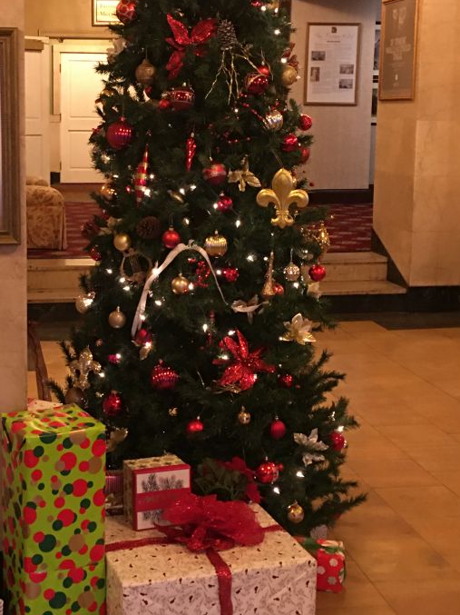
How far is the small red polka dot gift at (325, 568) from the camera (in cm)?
285.9
